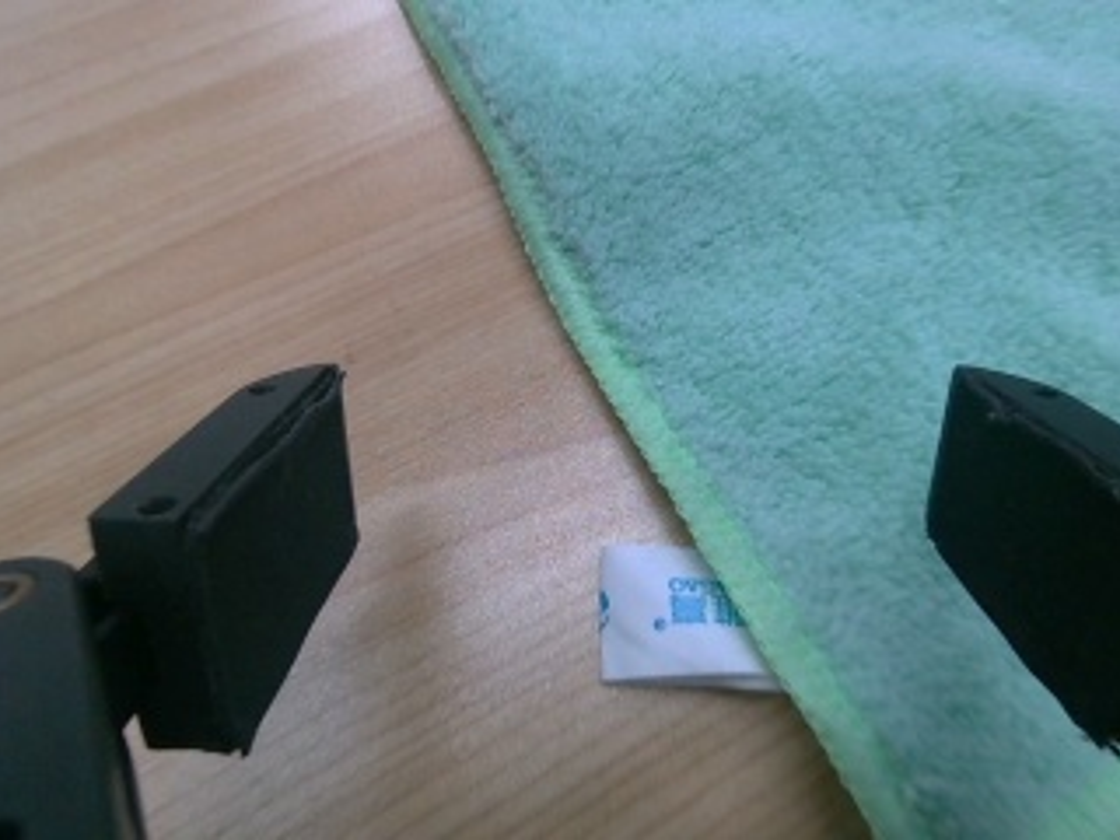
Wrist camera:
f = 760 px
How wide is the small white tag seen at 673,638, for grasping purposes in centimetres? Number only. 2.2
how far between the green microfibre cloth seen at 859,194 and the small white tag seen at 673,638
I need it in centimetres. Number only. 8.9
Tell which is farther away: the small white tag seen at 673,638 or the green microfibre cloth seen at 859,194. green microfibre cloth
